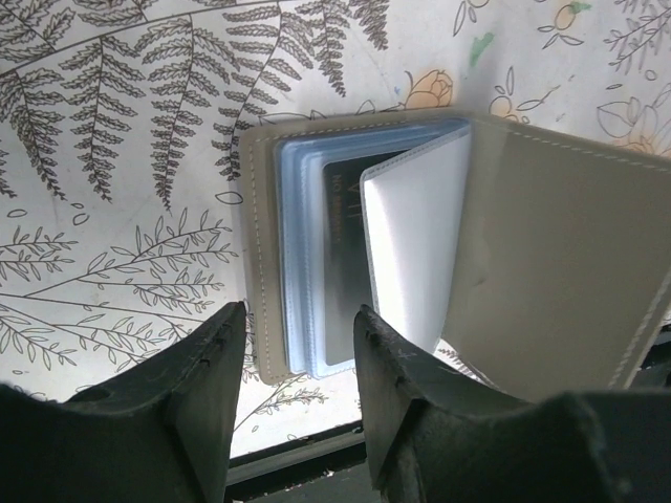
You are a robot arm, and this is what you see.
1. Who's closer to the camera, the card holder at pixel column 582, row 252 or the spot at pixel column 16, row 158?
The spot at pixel column 16, row 158.
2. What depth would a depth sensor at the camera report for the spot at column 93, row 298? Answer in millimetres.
About 145 mm.
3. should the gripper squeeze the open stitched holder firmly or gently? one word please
gently
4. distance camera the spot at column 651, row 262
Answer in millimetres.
About 131 mm.
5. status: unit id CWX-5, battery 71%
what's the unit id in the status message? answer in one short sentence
the unit id is CWX-5.
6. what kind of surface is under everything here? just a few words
white surface with printed leaves and flowers
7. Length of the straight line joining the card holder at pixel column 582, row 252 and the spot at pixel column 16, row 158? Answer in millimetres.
About 169 mm.
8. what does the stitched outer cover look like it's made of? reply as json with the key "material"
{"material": "leather or faux leather"}
